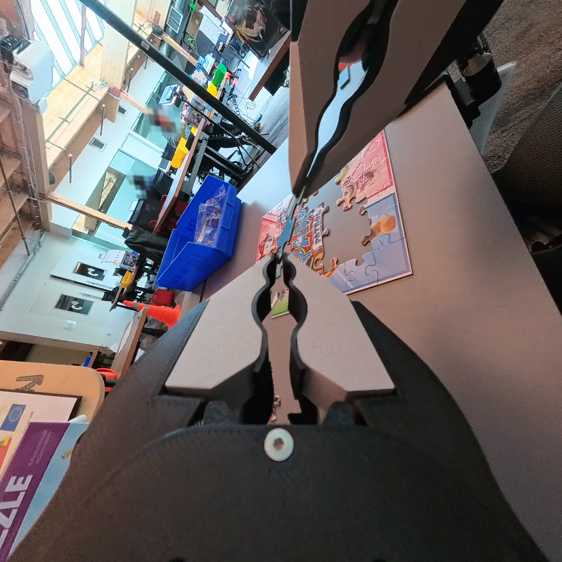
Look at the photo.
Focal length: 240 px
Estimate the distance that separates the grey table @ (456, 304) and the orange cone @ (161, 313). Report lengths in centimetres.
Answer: 306.5
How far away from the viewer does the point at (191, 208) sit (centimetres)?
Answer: 68.4
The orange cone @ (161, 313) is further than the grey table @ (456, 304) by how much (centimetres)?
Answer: 262.5
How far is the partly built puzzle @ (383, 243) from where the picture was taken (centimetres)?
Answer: 23.3
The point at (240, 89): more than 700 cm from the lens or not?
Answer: No
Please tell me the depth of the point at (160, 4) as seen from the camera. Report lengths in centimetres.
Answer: 481.8
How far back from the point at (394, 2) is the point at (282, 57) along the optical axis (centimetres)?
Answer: 112.2
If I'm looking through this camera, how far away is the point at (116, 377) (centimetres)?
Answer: 154.5
